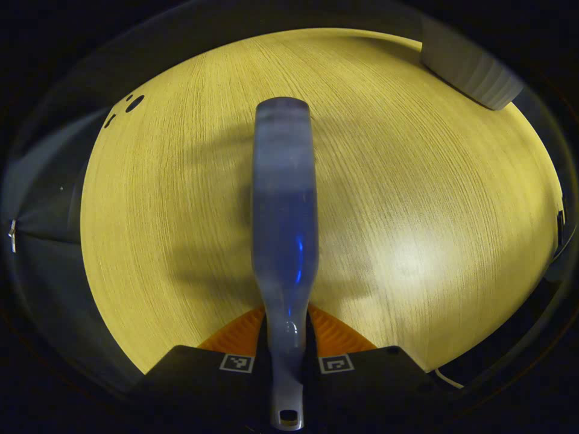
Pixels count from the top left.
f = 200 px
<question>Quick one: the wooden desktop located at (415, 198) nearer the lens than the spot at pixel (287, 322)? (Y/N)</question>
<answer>N</answer>
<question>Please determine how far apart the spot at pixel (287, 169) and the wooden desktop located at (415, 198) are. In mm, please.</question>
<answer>Straight line: 108 mm.</answer>
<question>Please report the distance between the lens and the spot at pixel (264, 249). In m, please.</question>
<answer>0.085 m.</answer>
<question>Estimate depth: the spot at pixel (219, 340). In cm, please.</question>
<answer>Roughly 7.4 cm from the viewpoint.</answer>
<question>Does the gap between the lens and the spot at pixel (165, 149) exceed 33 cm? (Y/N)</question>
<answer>N</answer>
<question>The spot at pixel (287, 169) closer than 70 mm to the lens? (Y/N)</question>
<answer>N</answer>
